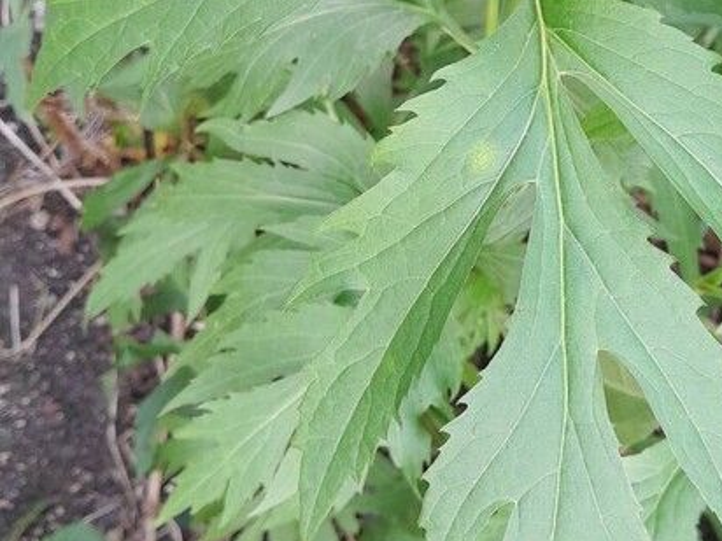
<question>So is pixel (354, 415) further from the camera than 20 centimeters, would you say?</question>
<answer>yes</answer>
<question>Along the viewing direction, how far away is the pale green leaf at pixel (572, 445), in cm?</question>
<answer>38.0 centimeters.</answer>
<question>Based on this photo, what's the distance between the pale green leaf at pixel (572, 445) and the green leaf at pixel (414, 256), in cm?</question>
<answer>Straight line: 5.5 centimeters.</answer>
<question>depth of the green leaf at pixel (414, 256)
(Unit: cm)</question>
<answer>It's 37.5 centimeters away.</answer>
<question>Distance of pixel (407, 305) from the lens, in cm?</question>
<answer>37.5 centimeters.</answer>
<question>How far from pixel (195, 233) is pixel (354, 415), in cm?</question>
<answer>It's about 17.7 centimeters.</answer>
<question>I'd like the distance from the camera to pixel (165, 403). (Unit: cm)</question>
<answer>I'd say 63.1 centimeters.</answer>
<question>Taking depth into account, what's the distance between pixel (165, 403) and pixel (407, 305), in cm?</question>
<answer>Around 28.1 centimeters, point to point.</answer>
